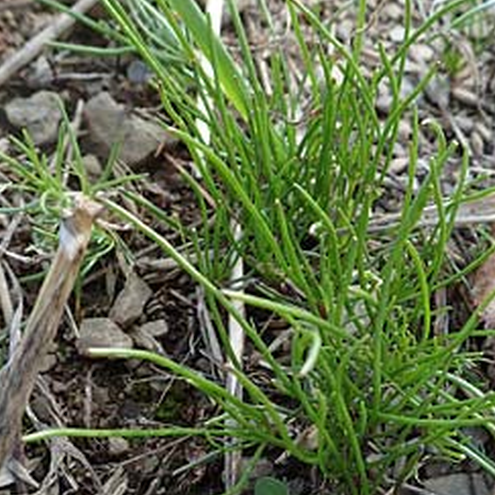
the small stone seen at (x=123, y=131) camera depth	54 cm.
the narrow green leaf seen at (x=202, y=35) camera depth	48 cm.
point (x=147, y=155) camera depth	53 cm.
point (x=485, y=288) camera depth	50 cm.
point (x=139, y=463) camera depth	47 cm.
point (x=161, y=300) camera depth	50 cm.
